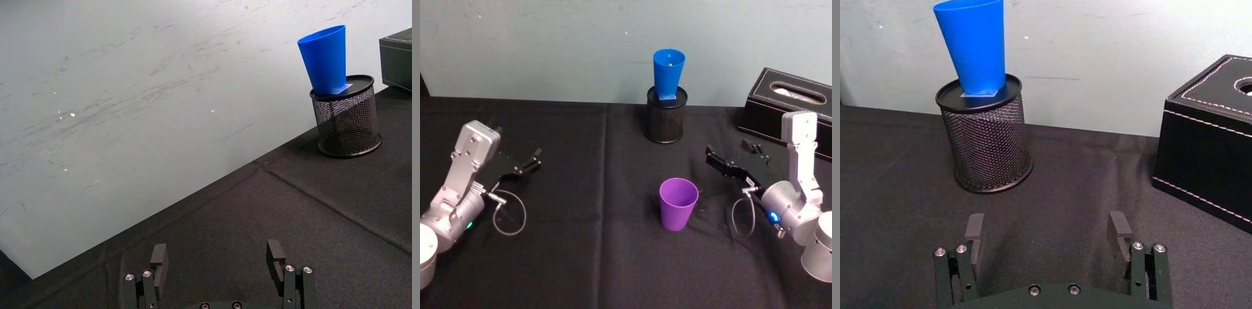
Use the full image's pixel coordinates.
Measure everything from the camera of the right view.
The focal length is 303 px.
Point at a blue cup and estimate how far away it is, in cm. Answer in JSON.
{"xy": [975, 43], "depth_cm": 25.8}
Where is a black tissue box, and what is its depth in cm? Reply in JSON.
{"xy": [1218, 142], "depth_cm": 22.3}
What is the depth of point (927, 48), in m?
0.75
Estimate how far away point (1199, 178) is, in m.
0.25
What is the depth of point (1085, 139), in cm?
36.5
